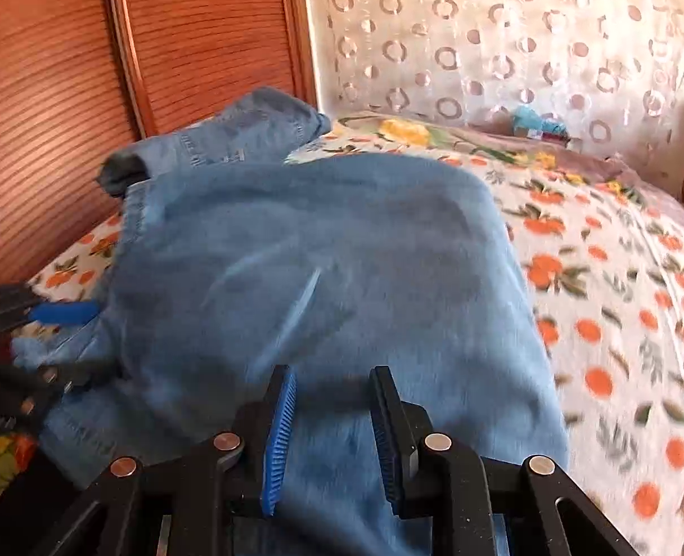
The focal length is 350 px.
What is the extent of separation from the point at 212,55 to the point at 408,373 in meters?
1.192

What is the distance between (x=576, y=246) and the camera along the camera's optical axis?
0.935 ft

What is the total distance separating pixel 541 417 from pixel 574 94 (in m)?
2.066

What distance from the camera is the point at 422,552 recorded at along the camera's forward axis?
9.1 centimetres

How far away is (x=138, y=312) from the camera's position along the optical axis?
19.0cm

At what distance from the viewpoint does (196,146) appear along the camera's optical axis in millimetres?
380

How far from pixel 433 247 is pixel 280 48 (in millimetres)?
1415

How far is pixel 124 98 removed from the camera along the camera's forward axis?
30.72 inches

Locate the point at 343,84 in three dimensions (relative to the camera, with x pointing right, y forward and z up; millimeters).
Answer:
(17, 2115, 1264)

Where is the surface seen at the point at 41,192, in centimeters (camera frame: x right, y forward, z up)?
(-74.8, 64.7, 22.5)

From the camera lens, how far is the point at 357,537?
0.314 ft

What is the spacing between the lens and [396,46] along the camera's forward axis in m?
1.810

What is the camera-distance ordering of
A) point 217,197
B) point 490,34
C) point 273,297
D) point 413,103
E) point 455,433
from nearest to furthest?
point 455,433 → point 273,297 → point 217,197 → point 490,34 → point 413,103

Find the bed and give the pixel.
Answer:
[644, 300]

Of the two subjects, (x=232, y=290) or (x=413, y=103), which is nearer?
(x=232, y=290)

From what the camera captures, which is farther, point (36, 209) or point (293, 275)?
point (36, 209)

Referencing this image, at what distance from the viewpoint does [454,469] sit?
0.066 metres

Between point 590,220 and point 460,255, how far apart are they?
245 mm
